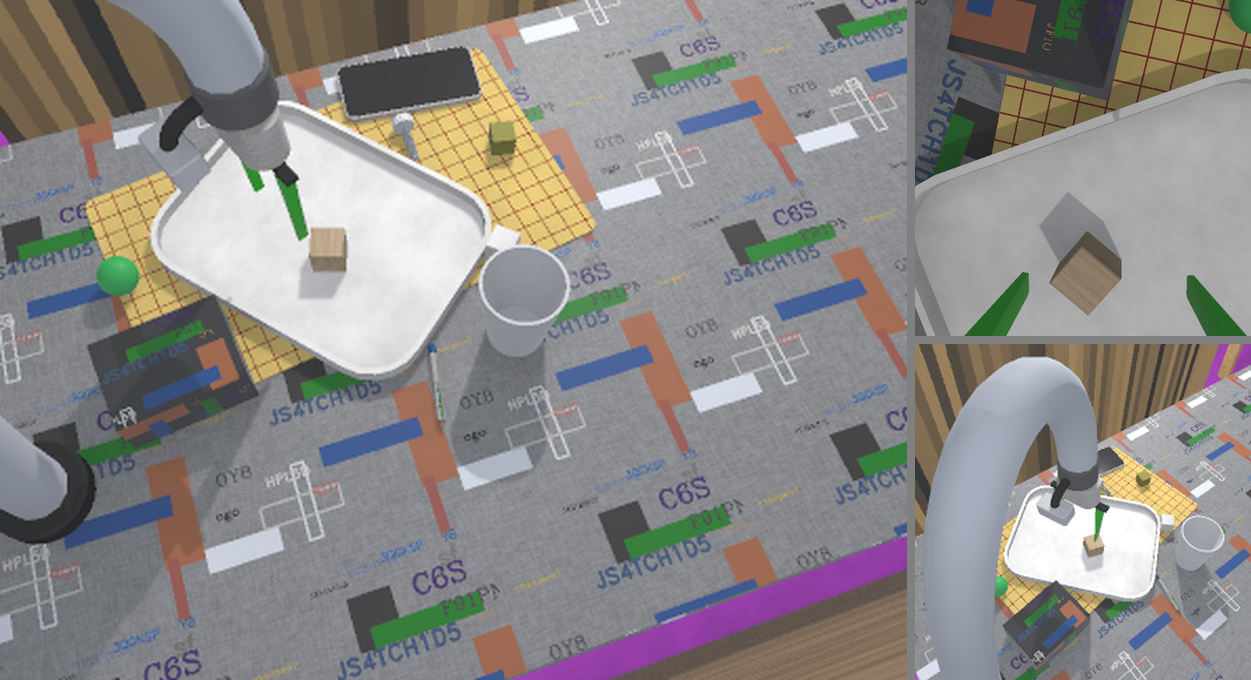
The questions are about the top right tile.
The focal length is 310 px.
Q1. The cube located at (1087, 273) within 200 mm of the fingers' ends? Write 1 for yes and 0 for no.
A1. 1

